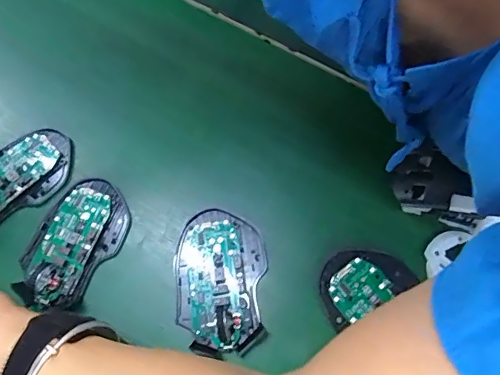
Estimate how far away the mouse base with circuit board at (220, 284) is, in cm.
33.5
